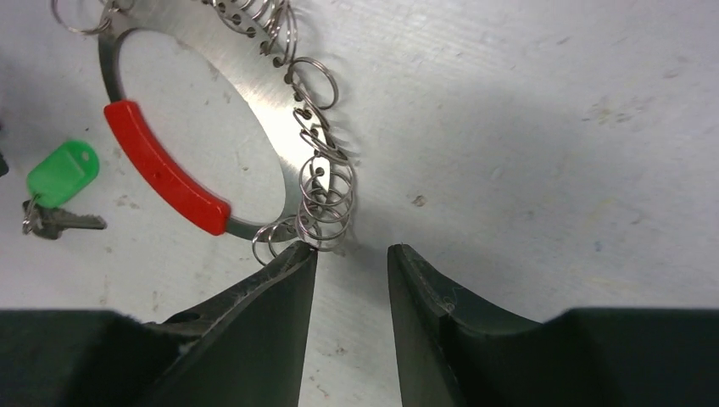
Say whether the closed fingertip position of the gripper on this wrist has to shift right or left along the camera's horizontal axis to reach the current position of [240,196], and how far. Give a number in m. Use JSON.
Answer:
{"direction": "left", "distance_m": 0.052}

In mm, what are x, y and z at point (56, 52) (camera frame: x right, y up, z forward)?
(-148, 74, 179)

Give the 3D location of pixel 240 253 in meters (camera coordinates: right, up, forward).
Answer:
(-0.058, -0.025, 0.183)

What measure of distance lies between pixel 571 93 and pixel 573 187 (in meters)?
0.035

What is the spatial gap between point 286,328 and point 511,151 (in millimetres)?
105

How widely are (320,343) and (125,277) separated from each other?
4.65 inches

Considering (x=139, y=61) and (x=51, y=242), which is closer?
(x=139, y=61)

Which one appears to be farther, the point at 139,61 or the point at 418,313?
the point at 139,61

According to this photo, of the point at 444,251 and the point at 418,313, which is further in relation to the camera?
the point at 444,251

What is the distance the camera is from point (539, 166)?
140 mm

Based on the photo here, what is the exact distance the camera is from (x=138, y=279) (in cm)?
20.4

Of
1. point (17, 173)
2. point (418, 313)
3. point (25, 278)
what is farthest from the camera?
point (25, 278)

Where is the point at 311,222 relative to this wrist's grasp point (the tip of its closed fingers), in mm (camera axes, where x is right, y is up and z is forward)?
(-18, 9, 20)

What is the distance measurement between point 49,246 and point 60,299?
0.035m

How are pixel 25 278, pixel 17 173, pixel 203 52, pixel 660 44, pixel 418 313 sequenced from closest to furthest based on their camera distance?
pixel 418 313 < pixel 660 44 < pixel 203 52 < pixel 17 173 < pixel 25 278

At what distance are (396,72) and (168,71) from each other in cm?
10.5

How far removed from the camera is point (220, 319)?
0.070m

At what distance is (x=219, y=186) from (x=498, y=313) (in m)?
0.141

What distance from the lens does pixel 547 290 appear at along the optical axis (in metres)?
0.151

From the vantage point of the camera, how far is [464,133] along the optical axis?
14.4 cm

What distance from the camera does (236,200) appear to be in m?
0.176

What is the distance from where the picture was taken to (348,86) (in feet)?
0.492

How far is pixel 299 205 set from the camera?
168 millimetres

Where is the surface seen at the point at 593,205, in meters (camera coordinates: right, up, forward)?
(0.090, -0.001, 0.139)

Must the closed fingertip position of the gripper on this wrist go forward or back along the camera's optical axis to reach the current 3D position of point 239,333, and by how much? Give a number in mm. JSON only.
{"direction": "back", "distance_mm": 88}

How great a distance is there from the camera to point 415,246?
16.0 cm

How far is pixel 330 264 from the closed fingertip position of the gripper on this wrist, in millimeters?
27
